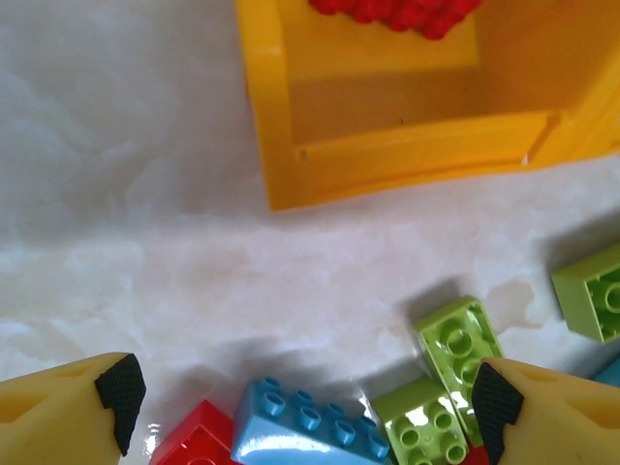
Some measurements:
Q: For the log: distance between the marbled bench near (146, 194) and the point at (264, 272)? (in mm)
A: 61 millimeters
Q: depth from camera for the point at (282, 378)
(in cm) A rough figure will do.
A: 17 centimeters
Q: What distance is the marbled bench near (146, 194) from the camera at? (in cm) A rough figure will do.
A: 16 centimeters
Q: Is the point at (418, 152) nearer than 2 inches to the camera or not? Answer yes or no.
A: No
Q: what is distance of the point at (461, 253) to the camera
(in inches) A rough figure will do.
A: 7 inches
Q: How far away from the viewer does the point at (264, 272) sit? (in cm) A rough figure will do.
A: 17 centimeters
